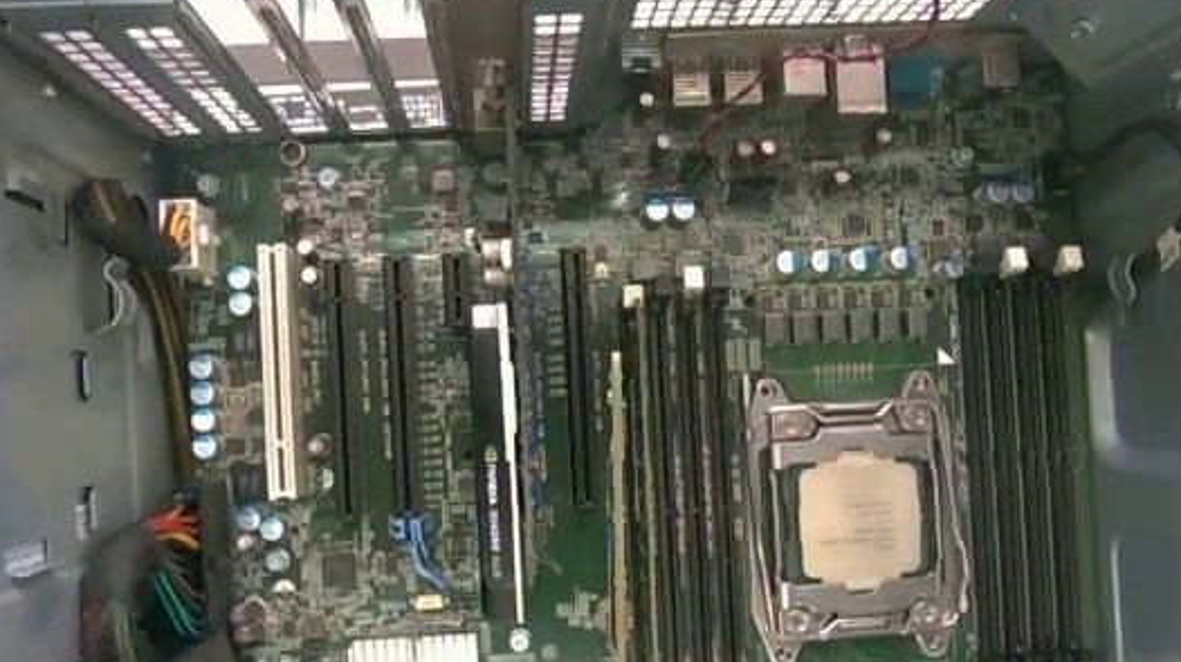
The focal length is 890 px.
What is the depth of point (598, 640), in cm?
31.4
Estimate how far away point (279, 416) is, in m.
0.30
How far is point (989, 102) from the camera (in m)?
0.32
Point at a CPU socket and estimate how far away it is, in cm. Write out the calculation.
Pixel: (854, 521)
Edges: (845, 403), (863, 633)
Size in the image = sqrt((863 - 845)^2 + (633 - 403)^2) = 231 px
Physical size ≈ 8.2 cm
Depth = focal length * physical size / size in the image = 890 * 8.2 / 231 = 31.6 cm
